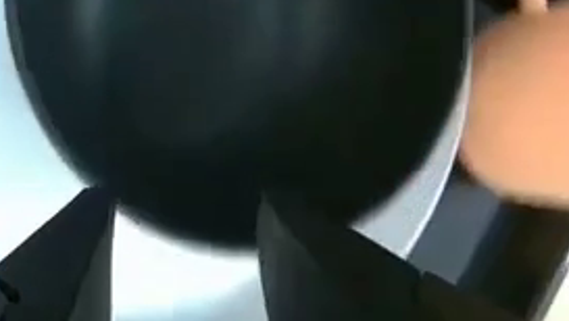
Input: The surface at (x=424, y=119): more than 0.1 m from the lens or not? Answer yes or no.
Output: Yes
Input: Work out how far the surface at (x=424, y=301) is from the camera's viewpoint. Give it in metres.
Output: Approx. 0.074 m
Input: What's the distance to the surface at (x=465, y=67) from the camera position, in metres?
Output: Approx. 0.238 m
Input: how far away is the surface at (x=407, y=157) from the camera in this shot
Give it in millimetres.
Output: Approx. 235 mm
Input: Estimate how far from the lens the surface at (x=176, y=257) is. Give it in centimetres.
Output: Approx. 27.3 cm
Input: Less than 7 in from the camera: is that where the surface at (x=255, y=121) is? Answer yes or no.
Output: No
